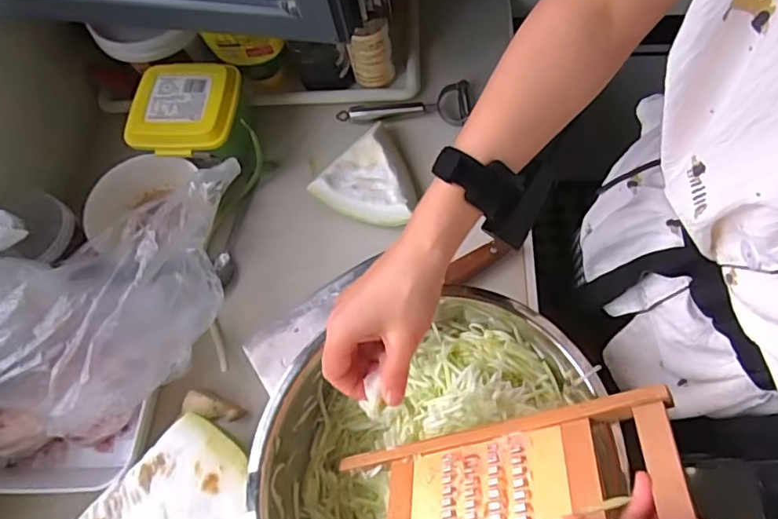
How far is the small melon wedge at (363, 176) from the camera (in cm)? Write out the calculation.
Edge pixels: (321, 202), (392, 137)
Actual size: about 11.5 cm
Size in the image = sqrt((392 - 321)^2 + (202 - 137)^2) = 96 px
Focal length: about 550 px
Distance from the camera = focal length * actual size / size in the image = 550 * 11.5 / 96 = 65.9 cm
